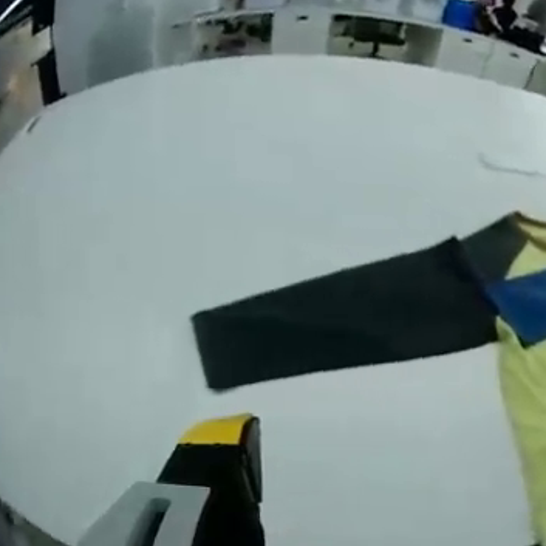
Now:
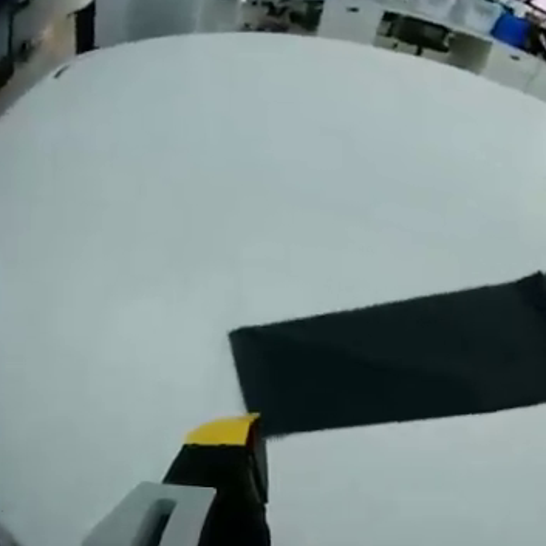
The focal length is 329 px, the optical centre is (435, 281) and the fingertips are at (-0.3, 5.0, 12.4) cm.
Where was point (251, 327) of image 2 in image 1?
[208, 310]
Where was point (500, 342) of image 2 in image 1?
[413, 301]
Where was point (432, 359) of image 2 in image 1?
[351, 319]
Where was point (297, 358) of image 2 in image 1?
[243, 330]
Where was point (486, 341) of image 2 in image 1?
[400, 300]
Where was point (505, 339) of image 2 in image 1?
[418, 298]
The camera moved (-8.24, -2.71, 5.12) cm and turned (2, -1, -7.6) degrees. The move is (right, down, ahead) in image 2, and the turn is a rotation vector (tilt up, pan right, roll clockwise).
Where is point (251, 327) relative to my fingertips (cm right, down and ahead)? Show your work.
Same point in image 1: (208, 310)
Lens distortion: too large to triangulate
Estimated depth ~ 23.0 cm
Right of the camera ~ -14.7 cm
Down from the camera ~ 3.7 cm
Offset = (right, down, depth) - fingertips = (-14.7, 3.7, 23.0) - (-0.3, 5.0, 12.4) = (-14.4, -1.3, 10.6) cm
Between the fingers? no
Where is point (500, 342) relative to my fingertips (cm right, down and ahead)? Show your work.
Same point in image 1: (413, 301)
Lens distortion: small
Corrected for the turn = (413, 301) rotated by (-2, 1, 7.6) degrees = (415, 310)
Shift in x = 415 - 500 = -85 px
Pixels from centre = 415 - 435 = -20 px
Depth = (focal length * move right - pixels from centre * move ahead) / shift = (329 * (-8.24) - (-20) * 5.12) / (-85) = (-2710.96 - (-102.4)) / (-85) = -2608.56 / (-85) = 30.7 cm
Right of the camera ~ 6.2 cm
Down from the camera ~ 5.8 cm
Offset = (right, down, depth) - fingertips = (6.2, 5.8, 30.7) - (-0.3, 5.0, 12.4) = (6.5, 0.8, 18.3) cm
Between the fingers? no
